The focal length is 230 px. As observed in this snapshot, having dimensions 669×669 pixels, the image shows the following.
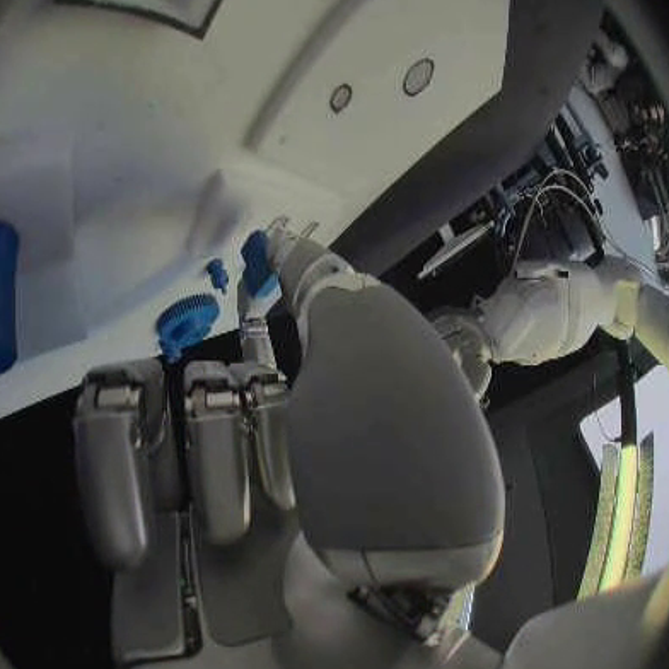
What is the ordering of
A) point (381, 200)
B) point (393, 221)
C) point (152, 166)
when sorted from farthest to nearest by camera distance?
point (393, 221)
point (381, 200)
point (152, 166)

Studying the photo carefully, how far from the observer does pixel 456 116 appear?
14.7 cm

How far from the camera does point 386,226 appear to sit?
313 millimetres

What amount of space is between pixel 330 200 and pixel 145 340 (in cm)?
19.8

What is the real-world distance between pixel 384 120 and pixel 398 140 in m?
0.033

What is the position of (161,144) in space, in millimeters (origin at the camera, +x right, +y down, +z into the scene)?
(-64, -60, 60)

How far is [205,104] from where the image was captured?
0.200 ft

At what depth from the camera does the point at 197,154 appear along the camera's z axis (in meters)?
0.076

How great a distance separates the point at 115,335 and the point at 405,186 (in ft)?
0.989

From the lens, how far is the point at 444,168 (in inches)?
9.12

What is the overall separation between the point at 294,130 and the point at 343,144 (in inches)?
1.56

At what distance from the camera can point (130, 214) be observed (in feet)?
0.237

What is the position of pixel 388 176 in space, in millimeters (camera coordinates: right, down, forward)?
(51, -113, 187)

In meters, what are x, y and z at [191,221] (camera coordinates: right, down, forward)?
(-0.078, -0.051, 0.106)

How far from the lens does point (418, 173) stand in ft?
0.704

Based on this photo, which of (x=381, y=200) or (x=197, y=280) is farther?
(x=381, y=200)

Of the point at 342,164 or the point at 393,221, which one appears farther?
the point at 393,221

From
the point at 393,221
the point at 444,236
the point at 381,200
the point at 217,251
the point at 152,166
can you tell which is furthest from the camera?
the point at 444,236

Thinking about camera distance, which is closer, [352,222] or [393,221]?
[352,222]

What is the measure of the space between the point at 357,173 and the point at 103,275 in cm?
17.5

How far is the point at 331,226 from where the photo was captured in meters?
0.214

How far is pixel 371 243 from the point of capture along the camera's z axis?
0.348m

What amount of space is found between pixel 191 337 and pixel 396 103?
0.218m
